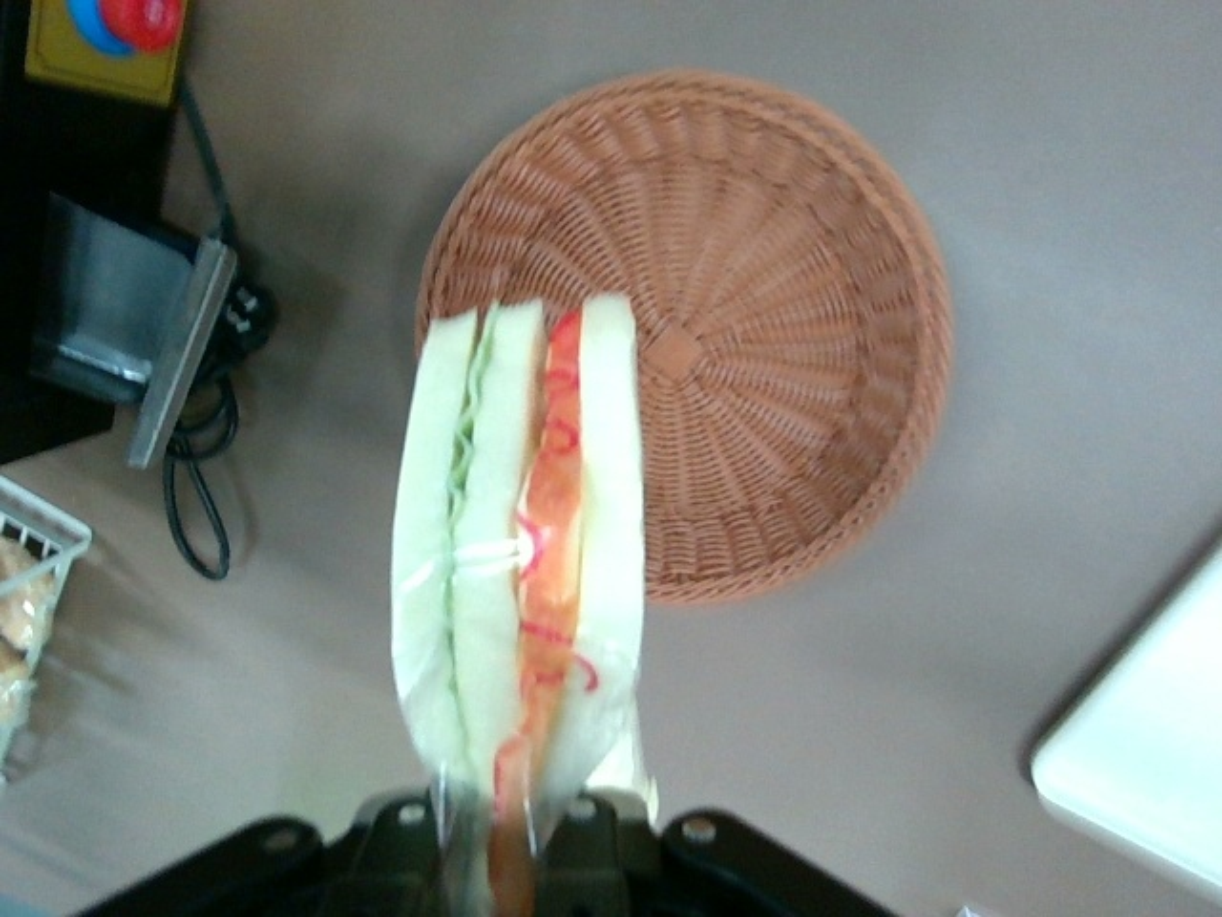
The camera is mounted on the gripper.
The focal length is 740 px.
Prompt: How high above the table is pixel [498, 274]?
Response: about 1.8 cm

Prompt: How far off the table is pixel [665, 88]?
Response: about 5.0 cm

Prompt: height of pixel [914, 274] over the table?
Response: about 5.4 cm

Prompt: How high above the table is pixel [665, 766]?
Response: about 0.0 cm

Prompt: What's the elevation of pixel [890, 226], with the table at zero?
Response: about 5.3 cm

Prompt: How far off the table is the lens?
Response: about 45.8 cm

